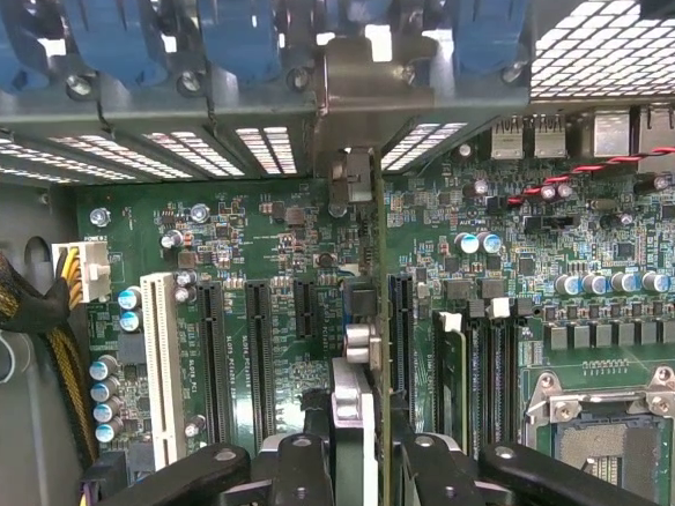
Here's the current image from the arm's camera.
Please report the distance between the lens and the spot at pixel column 187, row 294. (Unit: cm)
18.8
Quick one: the empty CPU socket at column 610, row 430 nearer the lens than the blue clips at column 239, row 31? (yes/no)
No.
Give the depth of the spot at pixel column 93, row 386 relative to the camera. (Unit: cm)
19.1
